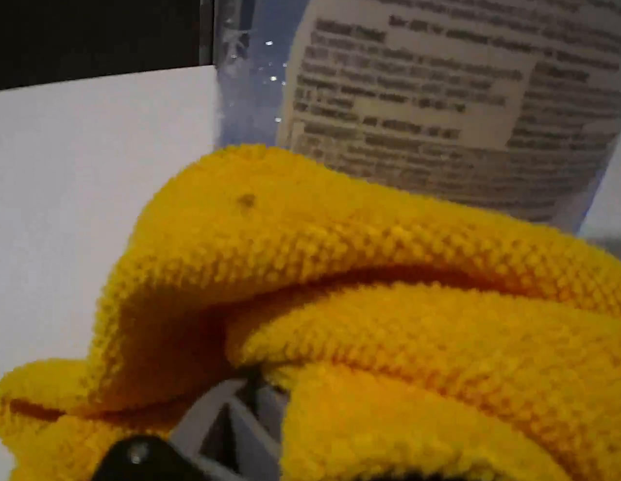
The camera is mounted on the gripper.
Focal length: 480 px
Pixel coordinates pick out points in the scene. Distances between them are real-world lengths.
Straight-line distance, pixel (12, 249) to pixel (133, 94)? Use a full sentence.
Pixel (12, 249) and pixel (133, 94) are 7.3 inches apart.
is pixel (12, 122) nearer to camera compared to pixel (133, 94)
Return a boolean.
true
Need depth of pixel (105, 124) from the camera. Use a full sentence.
The range from the camera to pixel (105, 124) is 10.9 inches.
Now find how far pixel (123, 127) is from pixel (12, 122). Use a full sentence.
The vector from pixel (12, 122) to pixel (123, 127) has a length of 2.6 inches.
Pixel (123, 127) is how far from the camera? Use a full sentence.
Pixel (123, 127) sits 10.8 inches from the camera.
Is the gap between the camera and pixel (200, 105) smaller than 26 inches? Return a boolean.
true
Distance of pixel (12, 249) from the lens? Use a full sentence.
From the viewpoint of this photo, pixel (12, 249) is 6.8 inches away.
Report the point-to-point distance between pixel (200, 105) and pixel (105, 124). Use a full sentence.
The segment joining pixel (200, 105) and pixel (105, 124) has a length of 2.8 inches.
